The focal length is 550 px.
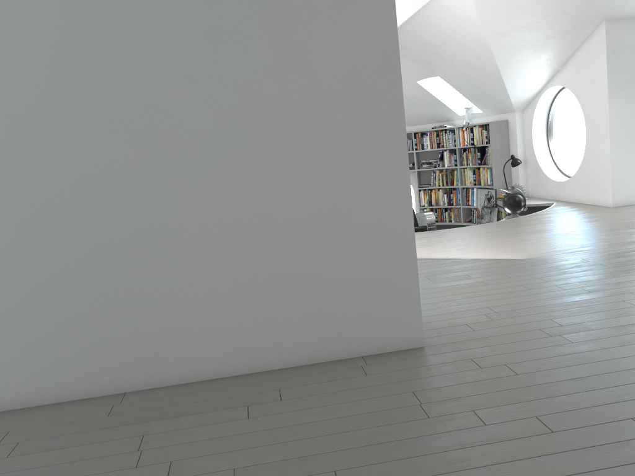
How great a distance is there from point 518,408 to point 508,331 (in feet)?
3.11

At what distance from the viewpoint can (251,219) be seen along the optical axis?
2920mm

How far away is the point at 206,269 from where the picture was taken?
2920mm

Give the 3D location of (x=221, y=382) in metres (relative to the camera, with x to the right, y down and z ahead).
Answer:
(-0.51, 0.86, 2.93)

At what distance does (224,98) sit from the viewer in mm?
2834

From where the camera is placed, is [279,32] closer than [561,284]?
Yes

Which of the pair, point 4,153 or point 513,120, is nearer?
point 4,153

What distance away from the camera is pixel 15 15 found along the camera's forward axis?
2.66 m

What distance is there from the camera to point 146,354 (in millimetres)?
2926

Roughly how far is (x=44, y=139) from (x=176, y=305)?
3.51 ft

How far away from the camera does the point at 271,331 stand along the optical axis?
3.00 meters

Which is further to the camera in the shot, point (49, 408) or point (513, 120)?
point (513, 120)

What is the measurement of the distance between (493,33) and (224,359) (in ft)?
19.1

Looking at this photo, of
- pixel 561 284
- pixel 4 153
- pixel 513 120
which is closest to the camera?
pixel 4 153

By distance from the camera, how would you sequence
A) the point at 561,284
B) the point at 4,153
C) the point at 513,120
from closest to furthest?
the point at 4,153, the point at 561,284, the point at 513,120

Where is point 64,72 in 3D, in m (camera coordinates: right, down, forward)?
(-1.25, -0.74, 2.72)

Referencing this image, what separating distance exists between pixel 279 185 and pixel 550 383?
5.34 ft

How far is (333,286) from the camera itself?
3.02 meters

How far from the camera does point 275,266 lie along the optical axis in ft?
9.73

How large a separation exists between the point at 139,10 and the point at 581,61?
6.85 m

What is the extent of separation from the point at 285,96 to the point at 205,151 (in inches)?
19.9

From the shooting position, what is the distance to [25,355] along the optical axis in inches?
112

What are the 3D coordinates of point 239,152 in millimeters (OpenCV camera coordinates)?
(-407, -360, 2875)
